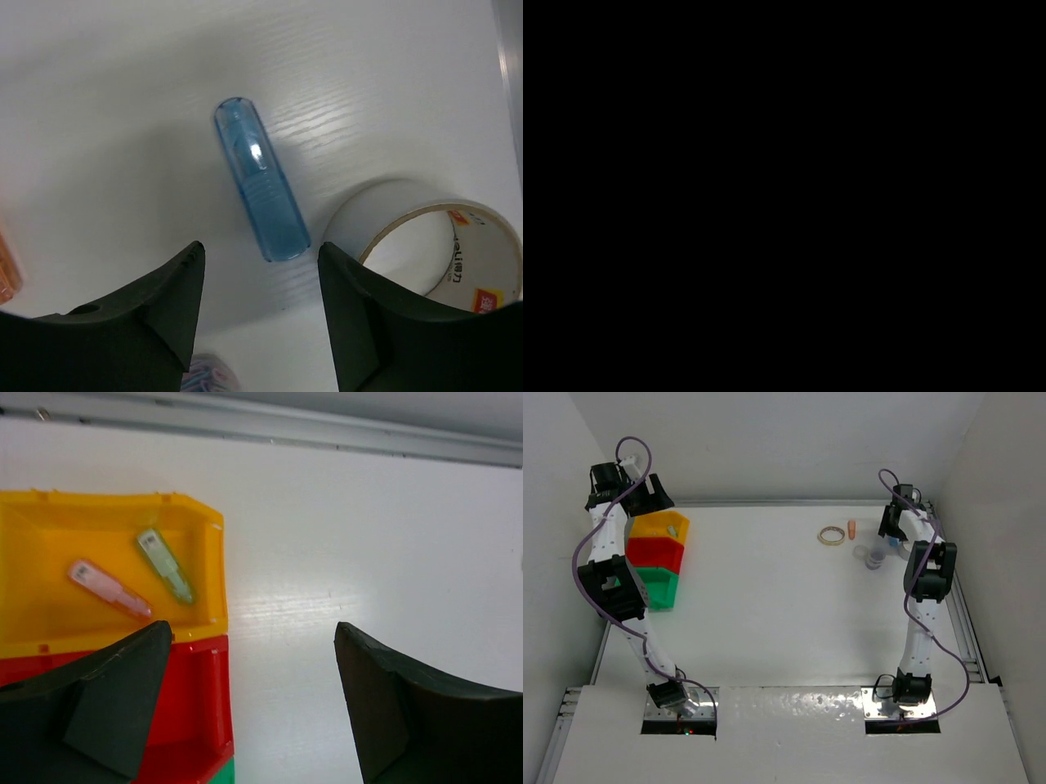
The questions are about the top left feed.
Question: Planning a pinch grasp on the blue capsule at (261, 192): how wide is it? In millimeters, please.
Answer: 24 mm.

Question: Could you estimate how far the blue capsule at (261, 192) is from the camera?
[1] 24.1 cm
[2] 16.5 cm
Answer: 2

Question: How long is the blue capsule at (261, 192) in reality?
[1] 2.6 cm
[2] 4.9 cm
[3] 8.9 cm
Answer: 3

